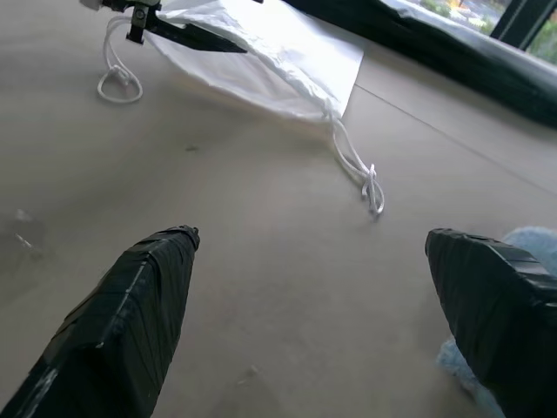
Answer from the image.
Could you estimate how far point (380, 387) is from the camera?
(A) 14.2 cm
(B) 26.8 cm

A

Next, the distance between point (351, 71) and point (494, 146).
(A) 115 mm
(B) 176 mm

B

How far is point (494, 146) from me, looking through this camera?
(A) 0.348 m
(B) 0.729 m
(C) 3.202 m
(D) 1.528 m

A

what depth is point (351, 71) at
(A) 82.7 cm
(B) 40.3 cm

B

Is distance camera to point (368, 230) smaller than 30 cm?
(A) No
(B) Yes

B

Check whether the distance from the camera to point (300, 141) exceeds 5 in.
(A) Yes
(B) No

A

